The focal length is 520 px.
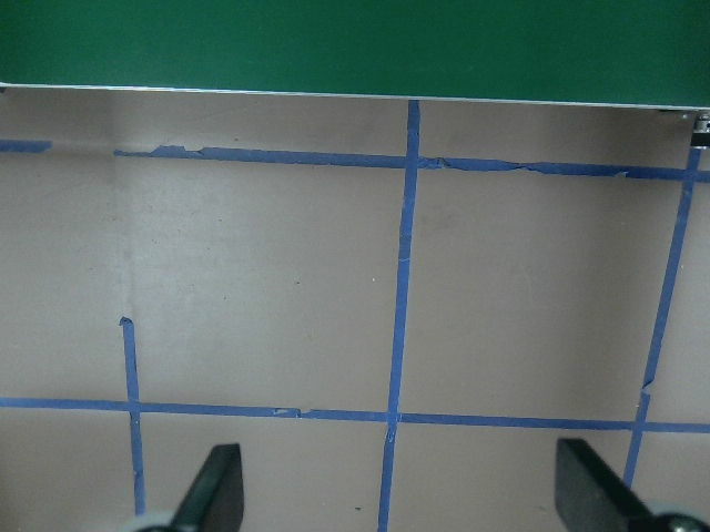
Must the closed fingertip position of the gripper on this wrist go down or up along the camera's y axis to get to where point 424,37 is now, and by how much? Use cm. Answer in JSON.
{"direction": "up", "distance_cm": 21.1}

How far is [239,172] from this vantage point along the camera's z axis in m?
0.436

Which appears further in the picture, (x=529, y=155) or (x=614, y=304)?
(x=614, y=304)

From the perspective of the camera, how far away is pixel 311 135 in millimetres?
429

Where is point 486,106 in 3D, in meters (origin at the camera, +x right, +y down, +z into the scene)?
(0.106, -0.131, 0.424)

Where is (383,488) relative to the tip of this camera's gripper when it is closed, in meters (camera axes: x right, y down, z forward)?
(0.014, 0.164, 0.353)

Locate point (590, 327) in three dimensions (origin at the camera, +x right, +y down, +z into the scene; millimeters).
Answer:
(214, 56, 472)

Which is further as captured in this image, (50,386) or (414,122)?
(50,386)

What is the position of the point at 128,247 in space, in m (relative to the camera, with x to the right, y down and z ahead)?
(-0.201, -0.016, 0.452)

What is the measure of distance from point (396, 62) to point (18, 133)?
320 mm

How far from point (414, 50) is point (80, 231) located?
0.318 metres

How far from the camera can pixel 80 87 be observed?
0.352m

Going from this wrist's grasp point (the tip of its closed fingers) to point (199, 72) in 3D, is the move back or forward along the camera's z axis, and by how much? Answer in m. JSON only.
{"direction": "forward", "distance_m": 0.190}

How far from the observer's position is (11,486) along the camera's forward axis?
51.1 centimetres

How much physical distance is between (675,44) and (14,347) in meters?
0.591

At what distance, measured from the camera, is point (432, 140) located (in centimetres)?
43.1

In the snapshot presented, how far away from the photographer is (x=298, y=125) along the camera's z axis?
1.401ft

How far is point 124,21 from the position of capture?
1.126ft

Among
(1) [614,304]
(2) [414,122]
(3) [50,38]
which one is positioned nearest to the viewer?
(3) [50,38]

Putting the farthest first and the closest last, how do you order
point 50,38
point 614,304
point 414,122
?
point 614,304 → point 414,122 → point 50,38

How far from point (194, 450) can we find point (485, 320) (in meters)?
0.306

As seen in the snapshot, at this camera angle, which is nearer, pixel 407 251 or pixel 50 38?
pixel 50 38

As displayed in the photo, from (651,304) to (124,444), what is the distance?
1.684 feet

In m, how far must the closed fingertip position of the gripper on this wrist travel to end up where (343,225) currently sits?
0.304

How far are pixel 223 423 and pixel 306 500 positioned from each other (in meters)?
0.116

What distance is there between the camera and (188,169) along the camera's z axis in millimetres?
436

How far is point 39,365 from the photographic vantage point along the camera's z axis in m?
0.479
